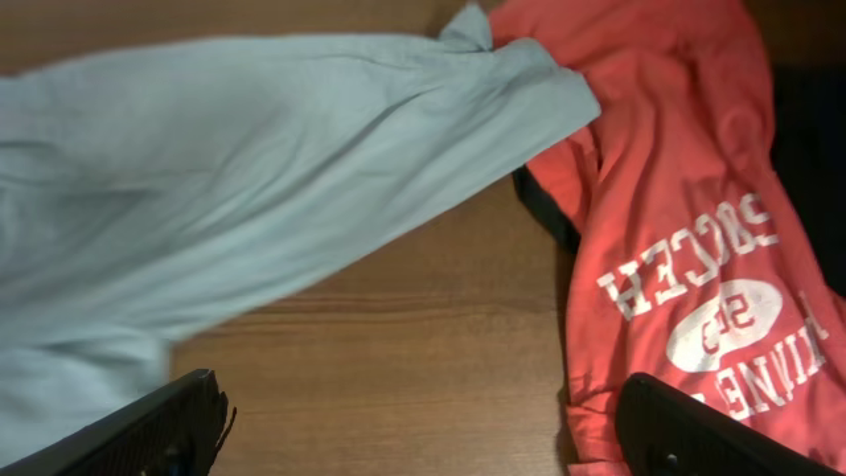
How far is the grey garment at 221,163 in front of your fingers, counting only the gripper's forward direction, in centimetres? 34.2 cm
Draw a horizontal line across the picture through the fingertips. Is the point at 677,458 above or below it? below
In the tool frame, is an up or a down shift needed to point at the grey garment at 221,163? down
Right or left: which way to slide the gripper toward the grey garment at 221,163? left
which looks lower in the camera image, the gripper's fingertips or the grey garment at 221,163 the gripper's fingertips
